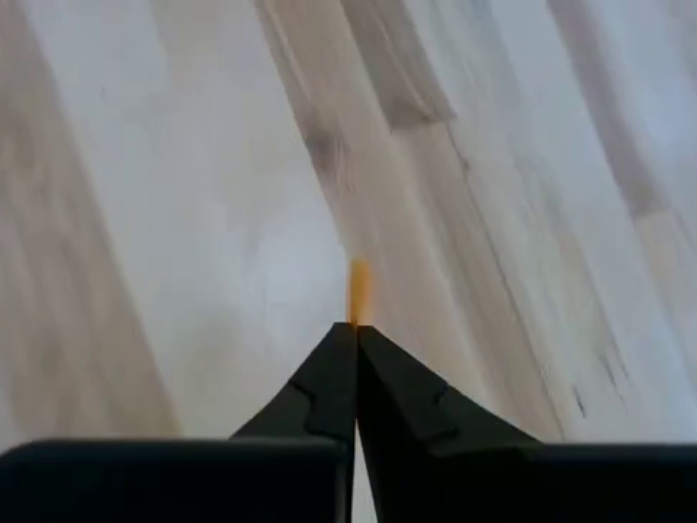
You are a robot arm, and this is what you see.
Q1. In terms of distance from the camera, by what margin does point x=237, y=180 exceed point x=48, y=487 (millimeters)? Reply in plain English.
A1. Roughly 156 mm.

Q2. depth from camera for point x=471, y=82
Answer in millimeters. Reply in plain English.
A2. I'd estimate 248 mm.

Q3. What is the Euclidean distance between point x=341, y=124 and point x=625, y=391 (millimeters)? Reply in plain English.
A3. I'd say 203 mm.

Q4. point x=89, y=315 further than 300 mm from cam
A4. No

Q5. What's the depth of point x=398, y=191 in this frame (millimeters)? Reply in plain English.
A5. Its depth is about 221 mm.

